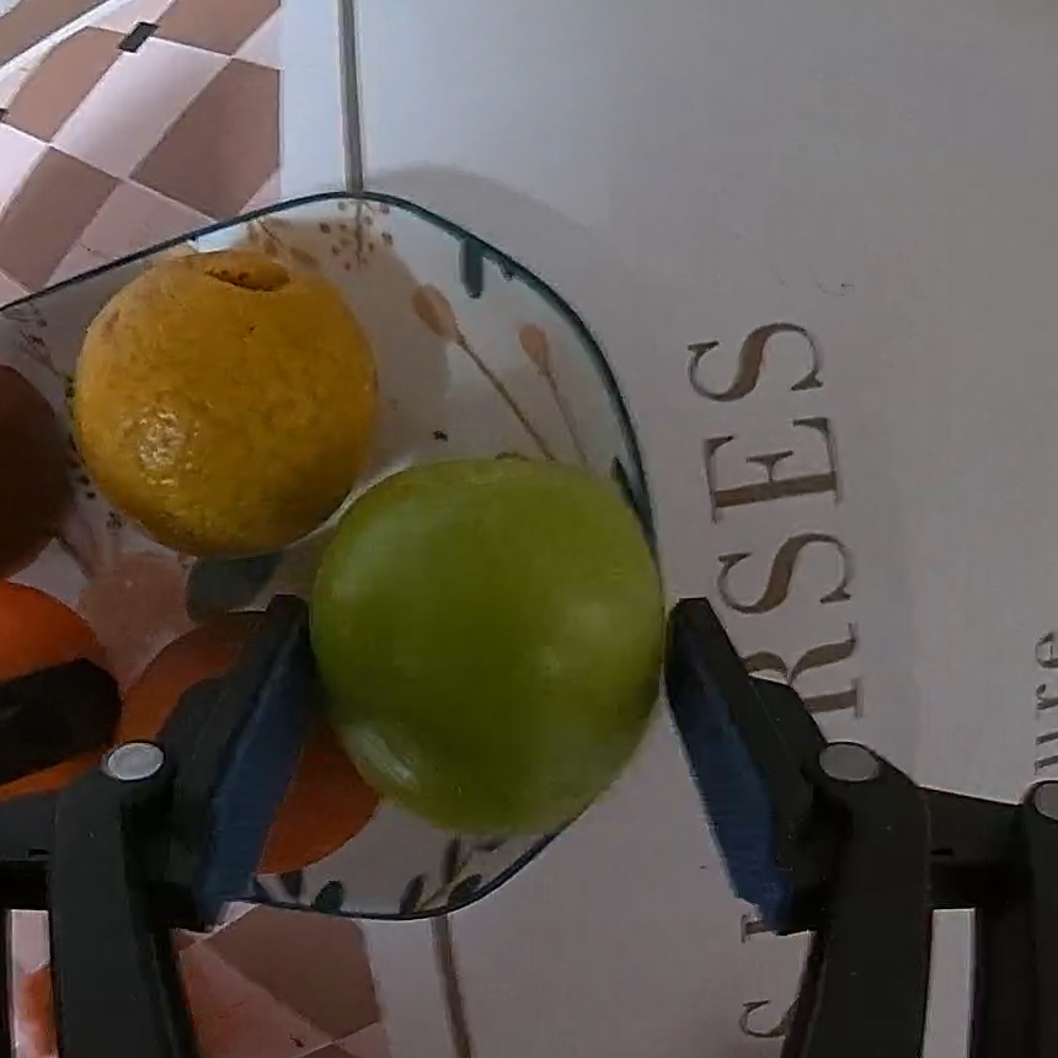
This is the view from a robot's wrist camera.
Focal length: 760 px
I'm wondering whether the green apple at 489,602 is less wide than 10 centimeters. yes
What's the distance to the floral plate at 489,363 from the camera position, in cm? 15.7
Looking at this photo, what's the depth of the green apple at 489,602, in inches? 3.8
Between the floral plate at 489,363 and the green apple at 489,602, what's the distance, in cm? 7.1
